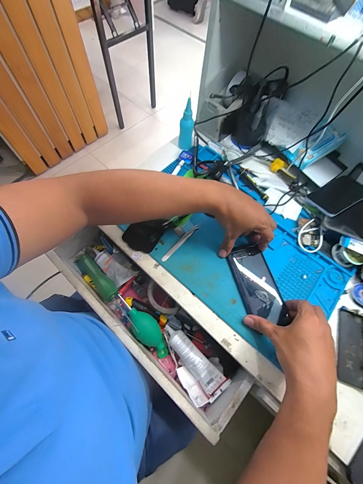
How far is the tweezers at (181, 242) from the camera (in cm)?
44.8
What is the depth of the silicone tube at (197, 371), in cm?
42.9
